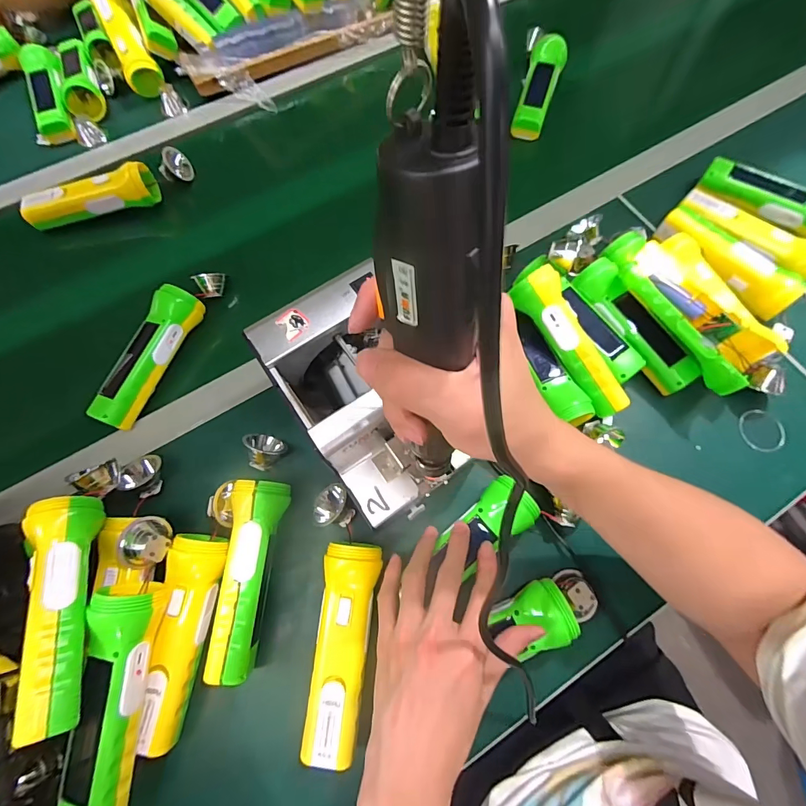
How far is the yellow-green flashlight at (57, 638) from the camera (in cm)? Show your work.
Opposite edges: (62, 496), (49, 739)
Physical span ≈ 18.5 cm
Apparent span = √((62 - 49)² + (739 - 496)²) = 243 px
Focal length ≈ 400 px
Depth = focal length · physical span / apparent span = 400 · 18.5 / 243 = 30.5 cm
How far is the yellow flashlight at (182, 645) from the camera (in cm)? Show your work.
Opposite edges: (200, 534), (155, 758)
Physical span ≈ 20.1 cm
Apparent span = √((200 - 155)² + (758 - 534)²) = 228 px
Depth = focal length · physical span / apparent span = 400 · 20.1 / 228 = 35.3 cm
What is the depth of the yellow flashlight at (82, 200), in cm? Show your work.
Opposite edges: (19, 212), (157, 180)
Physical span ≈ 18.6 cm
Apparent span = √((157 - 19)² + (212 - 180)²) = 142 px
Depth = focal length · physical span / apparent span = 400 · 18.6 / 142 = 52.4 cm
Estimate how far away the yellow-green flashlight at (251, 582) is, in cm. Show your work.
Opposite edges: (263, 480), (231, 687)
Physical span ≈ 19.0 cm
Apparent span = √((263 - 231)² + (687 - 480)²) = 209 px
Depth = focal length · physical span / apparent span = 400 · 19.0 / 209 = 36.4 cm
